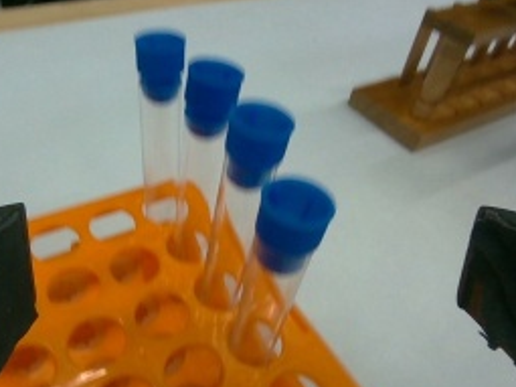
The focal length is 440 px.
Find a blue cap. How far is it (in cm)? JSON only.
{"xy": [160, 45], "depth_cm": 13.7}
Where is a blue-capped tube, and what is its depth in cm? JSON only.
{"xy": [262, 122], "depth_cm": 11.1}
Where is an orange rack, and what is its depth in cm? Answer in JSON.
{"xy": [122, 375], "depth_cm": 13.0}
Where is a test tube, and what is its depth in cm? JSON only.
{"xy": [298, 207], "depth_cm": 9.8}
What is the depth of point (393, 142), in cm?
31.3
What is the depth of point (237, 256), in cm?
13.7
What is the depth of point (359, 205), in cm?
26.5
